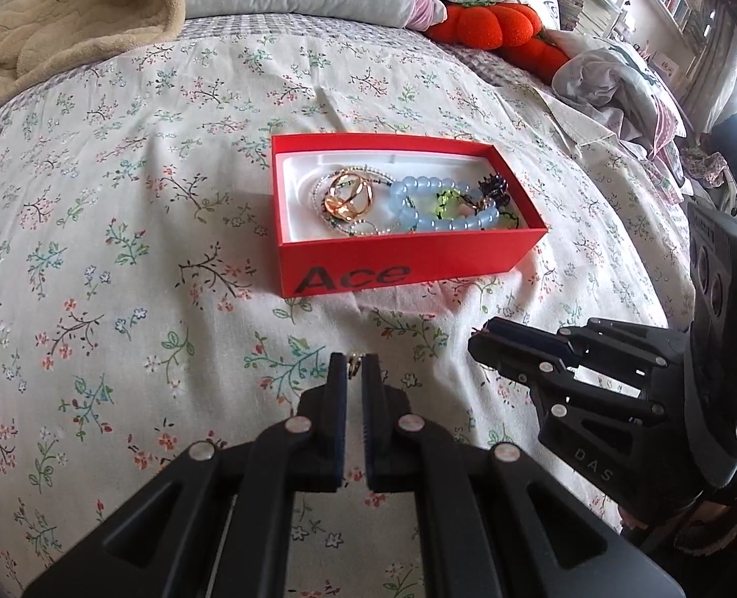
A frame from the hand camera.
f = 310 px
Prompt: Depth of the surface at (x=336, y=26) from the viewer in inches? Just the number.
Response: 17.7

Prompt: From the camera's point of view, how much farther is the surface at (x=480, y=196) than the surface at (x=580, y=451) in inches? Just the number.
Response: 4.8

Prompt: How far is the surface at (x=319, y=359) from where the picture was taken in inches? Just the number.
Response: 6.9

